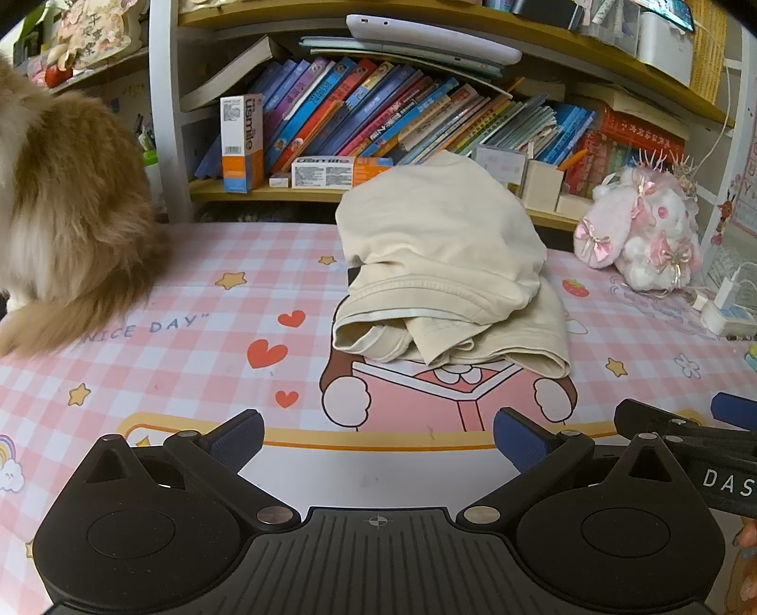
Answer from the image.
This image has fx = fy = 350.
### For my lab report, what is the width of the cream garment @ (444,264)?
~18.8 cm.

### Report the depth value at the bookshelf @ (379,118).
~44.4 cm.

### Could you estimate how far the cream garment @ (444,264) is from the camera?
~27.3 cm.

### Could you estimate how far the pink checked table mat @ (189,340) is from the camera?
~27.1 cm.

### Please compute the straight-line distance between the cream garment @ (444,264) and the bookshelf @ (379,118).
~30.6 cm.

